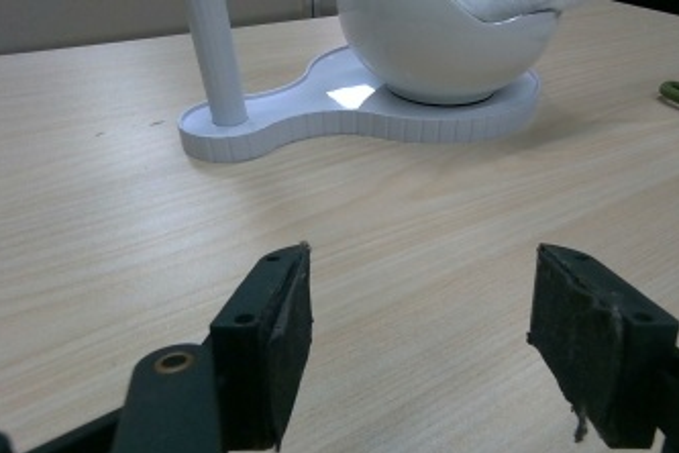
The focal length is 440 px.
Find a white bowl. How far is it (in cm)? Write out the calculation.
Location: (445, 56)
Edges: (355, 52), (541, 52)
Size in pixels = 541 - 355 = 186 px
Physical size ~ 10.7 cm
Depth = focal length * physical size / size in pixels = 440 * 10.7 / 186 = 25.3 cm
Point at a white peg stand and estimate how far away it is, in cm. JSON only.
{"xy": [337, 101], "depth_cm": 27.9}
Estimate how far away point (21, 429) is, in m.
0.13
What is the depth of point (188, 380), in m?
0.06
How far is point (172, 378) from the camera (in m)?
0.06
